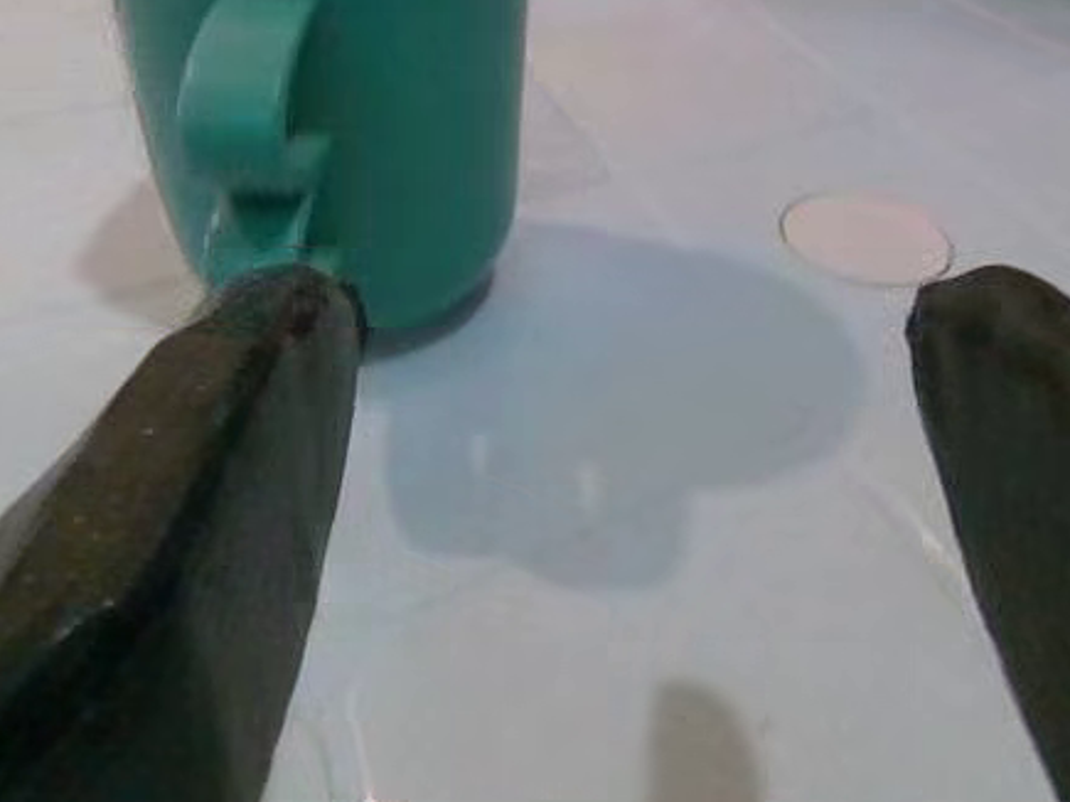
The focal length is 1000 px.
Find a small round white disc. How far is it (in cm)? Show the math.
Pixel: (864, 232)
Edges: (777, 227), (951, 248)
Span in the image = sqrt((951 - 777)^2 + (248 - 227)^2) = 175 px
True span: about 4.9 cm
Depth = focal length * true span / span in the image = 1000 * 4.9 / 175 = 28.0 cm
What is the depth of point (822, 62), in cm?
38.0
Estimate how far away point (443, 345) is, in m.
0.225
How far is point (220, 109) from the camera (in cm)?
14.4
